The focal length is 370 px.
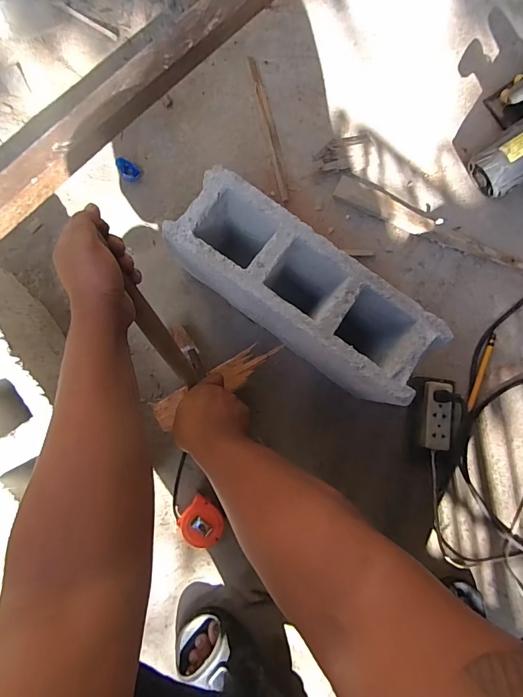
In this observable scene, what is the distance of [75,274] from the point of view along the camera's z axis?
36.1cm

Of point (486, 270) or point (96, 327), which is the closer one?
point (96, 327)

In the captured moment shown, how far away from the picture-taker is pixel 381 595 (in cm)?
19.9

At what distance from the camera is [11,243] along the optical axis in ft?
2.05

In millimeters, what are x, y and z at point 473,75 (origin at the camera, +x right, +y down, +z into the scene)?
(425, -548, 734)

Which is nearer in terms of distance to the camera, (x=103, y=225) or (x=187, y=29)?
(x=103, y=225)

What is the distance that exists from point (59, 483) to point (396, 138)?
2.597 feet

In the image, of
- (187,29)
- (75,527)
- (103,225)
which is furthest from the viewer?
(187,29)

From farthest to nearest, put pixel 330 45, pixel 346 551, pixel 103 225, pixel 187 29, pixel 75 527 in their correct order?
pixel 330 45, pixel 187 29, pixel 103 225, pixel 75 527, pixel 346 551

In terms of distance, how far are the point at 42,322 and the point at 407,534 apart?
0.69 metres

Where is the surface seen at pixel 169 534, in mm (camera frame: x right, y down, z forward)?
(-151, 306, 624)

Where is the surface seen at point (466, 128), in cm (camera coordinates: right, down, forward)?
(40.3, -43.4, 72.4)

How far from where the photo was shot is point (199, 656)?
1.956 feet

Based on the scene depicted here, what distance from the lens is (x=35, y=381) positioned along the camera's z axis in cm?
44.5

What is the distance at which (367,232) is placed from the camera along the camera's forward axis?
68.8cm

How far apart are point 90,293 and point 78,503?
19.0cm

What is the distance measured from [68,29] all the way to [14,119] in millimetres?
178

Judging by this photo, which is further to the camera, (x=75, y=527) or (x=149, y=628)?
(x=149, y=628)

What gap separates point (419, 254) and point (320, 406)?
0.34 meters

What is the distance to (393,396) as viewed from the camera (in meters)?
0.47

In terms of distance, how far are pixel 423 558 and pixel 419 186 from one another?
0.67 metres

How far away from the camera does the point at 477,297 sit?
2.271 ft

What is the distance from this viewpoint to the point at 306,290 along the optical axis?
624mm
